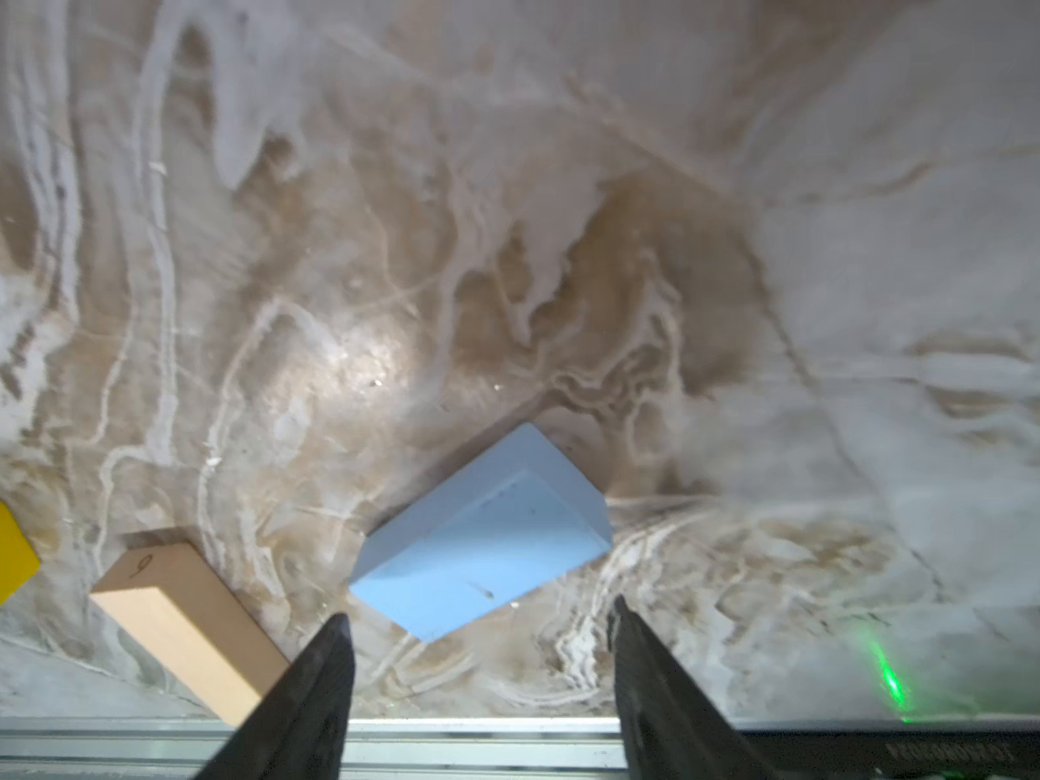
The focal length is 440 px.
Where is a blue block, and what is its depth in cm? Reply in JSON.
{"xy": [509, 524], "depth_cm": 9.1}
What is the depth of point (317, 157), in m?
0.073
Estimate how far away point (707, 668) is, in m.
0.138
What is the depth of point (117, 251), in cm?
8.5
